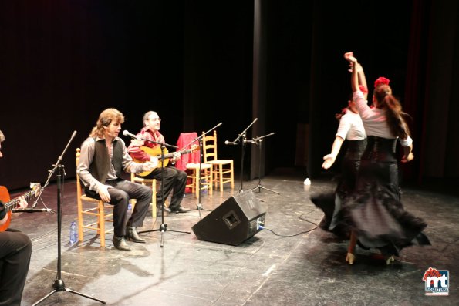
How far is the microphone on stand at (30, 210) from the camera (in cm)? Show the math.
Edges: (12, 210), (53, 210)
Real span ≈ 24.7 cm
Span in pixels = 53 - 12 = 41 px
Focal length ≈ 450 px
Depth = focal length × real span / span in pixels = 450 × 24.7 / 41 = 271.1 cm
